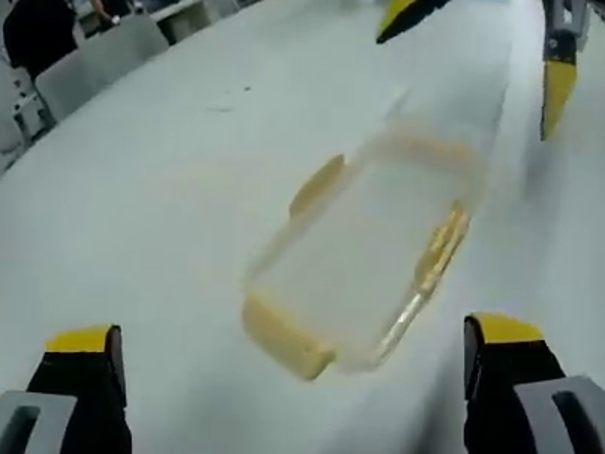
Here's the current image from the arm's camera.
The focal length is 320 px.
> Which is the more distant of the white round table located at (178, 224) and point (312, 110)? Tell me briefly.
Point (312, 110), I'd say.
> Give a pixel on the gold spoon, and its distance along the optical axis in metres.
No gold spoon in view, so I can't say.
> What is the Euclidean distance between point (271, 400) and point (421, 137) (metres)? Tell me briefly.
0.244 meters or so.
> Kindly provide the distance between point (556, 101) and point (292, 337). (in metres) Tell me briefly.
Around 0.209 meters.
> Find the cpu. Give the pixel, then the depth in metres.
I can't see the cpu here.
